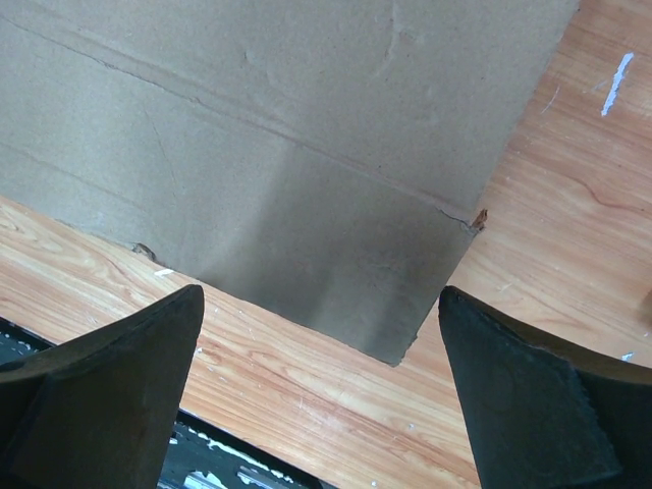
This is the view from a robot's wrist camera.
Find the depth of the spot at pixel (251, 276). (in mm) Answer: ~138 millimeters
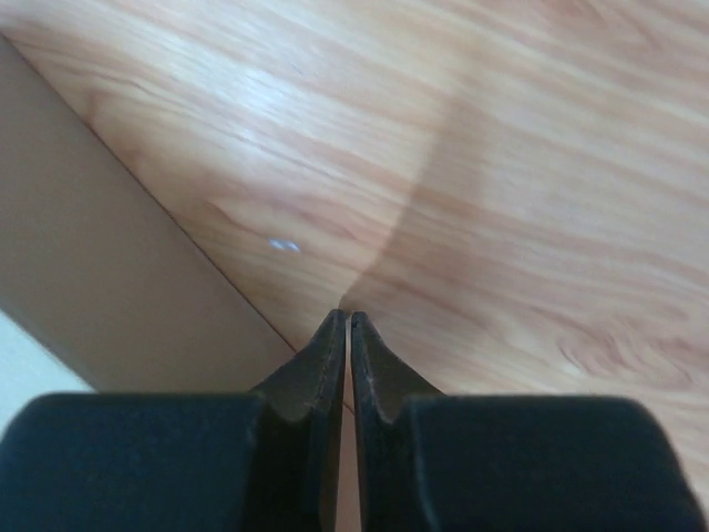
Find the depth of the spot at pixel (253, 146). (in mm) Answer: ~126 millimeters
